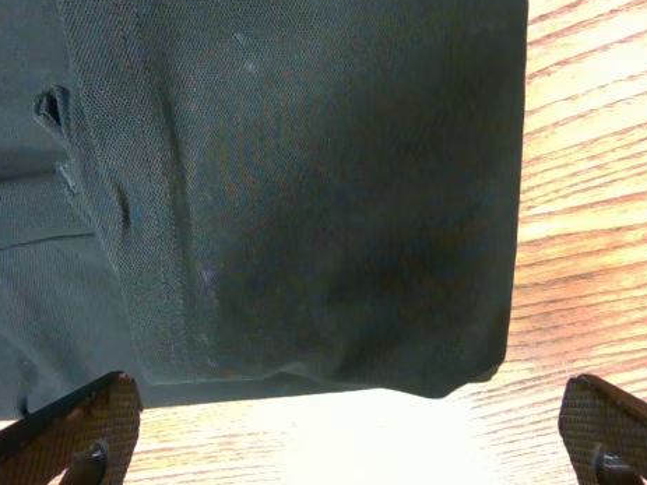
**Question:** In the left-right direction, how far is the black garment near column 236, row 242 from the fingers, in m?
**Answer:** That's 0.039 metres left.

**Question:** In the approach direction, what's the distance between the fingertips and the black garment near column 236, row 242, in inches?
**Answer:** Close to 2.7 inches.

